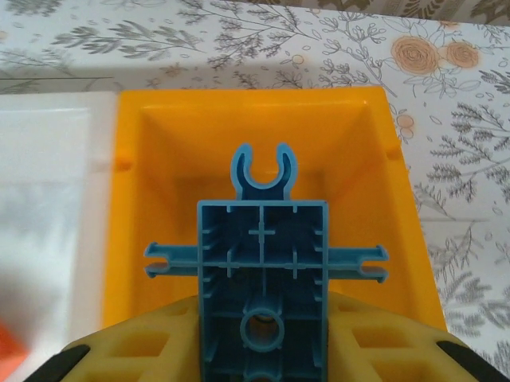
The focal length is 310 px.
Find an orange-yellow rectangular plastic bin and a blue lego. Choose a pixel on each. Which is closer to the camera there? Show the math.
Orange-yellow rectangular plastic bin: pixel (179, 137), depth ≈ 15.5 cm
Blue lego: pixel (263, 262), depth ≈ 7.3 cm
Comparison: 7.3 < 15.5
Closer to the camera: blue lego
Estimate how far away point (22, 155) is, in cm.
16.3
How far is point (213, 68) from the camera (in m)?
0.234
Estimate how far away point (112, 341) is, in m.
0.065
